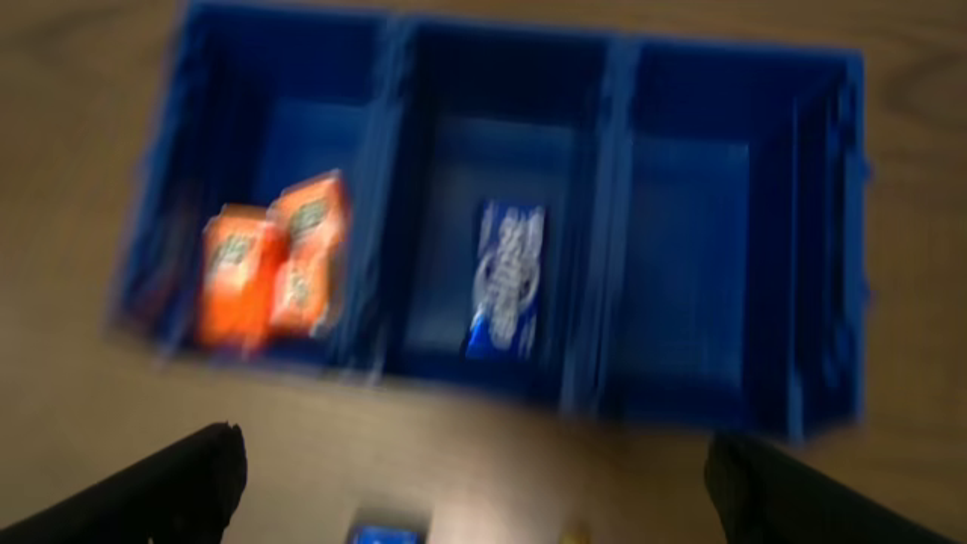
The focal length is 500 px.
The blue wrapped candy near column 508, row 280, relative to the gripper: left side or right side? Right
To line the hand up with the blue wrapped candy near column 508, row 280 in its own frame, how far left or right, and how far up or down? Right 0.4 in; down 1.7 in
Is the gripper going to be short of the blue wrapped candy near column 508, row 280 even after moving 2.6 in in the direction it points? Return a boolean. True
